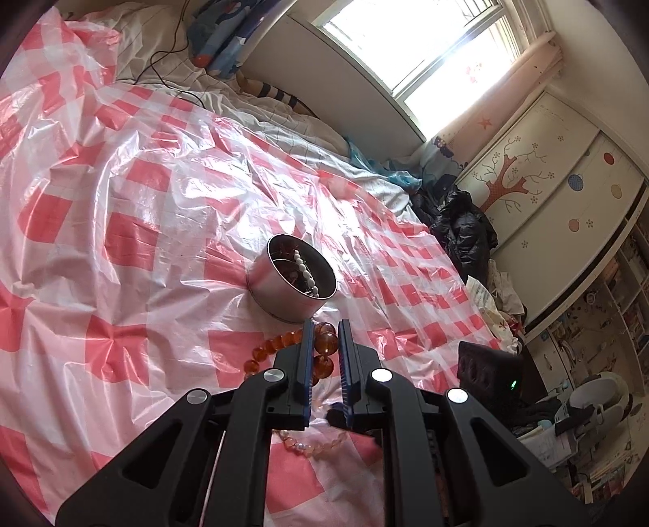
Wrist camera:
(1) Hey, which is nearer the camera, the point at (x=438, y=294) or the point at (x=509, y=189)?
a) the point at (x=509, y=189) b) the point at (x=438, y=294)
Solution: b) the point at (x=438, y=294)
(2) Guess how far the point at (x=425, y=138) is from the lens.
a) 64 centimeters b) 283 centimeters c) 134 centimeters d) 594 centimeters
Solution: c) 134 centimeters
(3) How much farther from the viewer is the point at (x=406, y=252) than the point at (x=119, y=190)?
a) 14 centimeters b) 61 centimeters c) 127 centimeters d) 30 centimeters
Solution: b) 61 centimeters
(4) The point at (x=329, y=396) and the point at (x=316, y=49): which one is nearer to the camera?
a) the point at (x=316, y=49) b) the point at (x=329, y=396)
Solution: b) the point at (x=329, y=396)
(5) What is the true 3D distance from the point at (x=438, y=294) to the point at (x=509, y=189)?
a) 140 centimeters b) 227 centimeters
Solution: a) 140 centimeters
